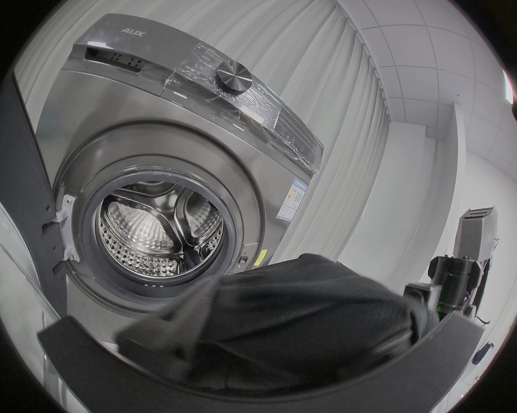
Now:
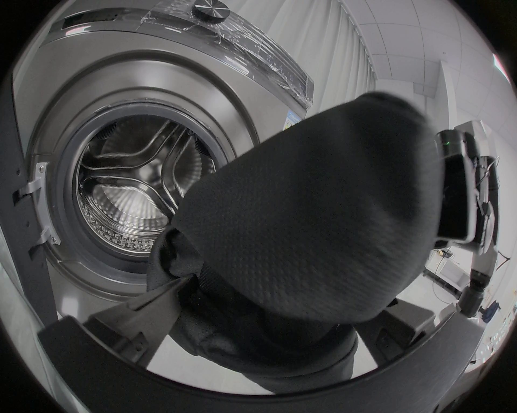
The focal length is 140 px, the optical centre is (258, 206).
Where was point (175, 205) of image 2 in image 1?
[182, 234]
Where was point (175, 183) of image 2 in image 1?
[185, 212]
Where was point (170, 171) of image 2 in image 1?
[183, 202]
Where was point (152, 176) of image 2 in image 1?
[165, 204]
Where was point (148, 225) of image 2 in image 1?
[154, 244]
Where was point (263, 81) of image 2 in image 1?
[274, 155]
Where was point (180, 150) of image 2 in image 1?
hidden
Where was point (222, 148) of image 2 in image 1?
[230, 212]
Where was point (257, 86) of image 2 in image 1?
[268, 160]
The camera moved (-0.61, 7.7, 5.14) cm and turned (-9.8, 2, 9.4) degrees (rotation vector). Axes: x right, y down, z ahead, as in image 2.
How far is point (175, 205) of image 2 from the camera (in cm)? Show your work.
Match in image 1: (182, 234)
Lens distortion: too large to triangulate
Estimated depth ~ 49.4 cm
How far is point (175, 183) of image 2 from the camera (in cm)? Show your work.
Match in image 1: (185, 212)
Lens distortion: too large to triangulate
Estimated depth ~ 46.3 cm
